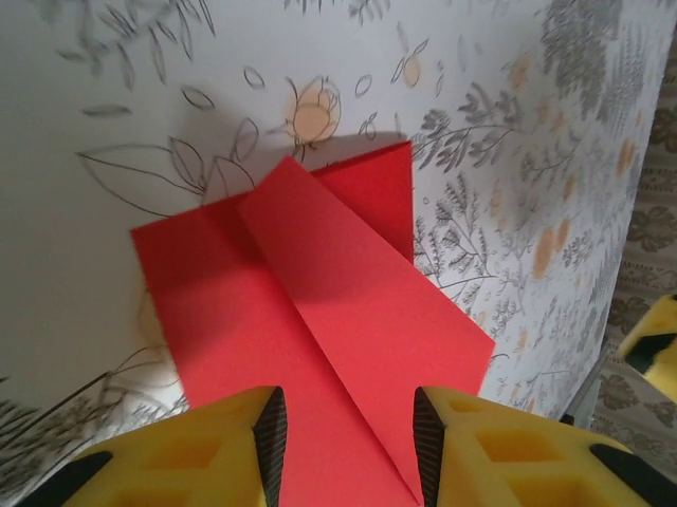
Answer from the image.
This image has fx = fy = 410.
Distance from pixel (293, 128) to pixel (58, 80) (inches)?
2.1 inches

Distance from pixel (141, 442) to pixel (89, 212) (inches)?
1.7 inches

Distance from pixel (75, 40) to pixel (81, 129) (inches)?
0.6 inches

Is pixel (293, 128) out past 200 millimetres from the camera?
No

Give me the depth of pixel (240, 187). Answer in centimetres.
10.2 centimetres

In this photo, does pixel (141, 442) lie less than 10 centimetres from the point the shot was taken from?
Yes

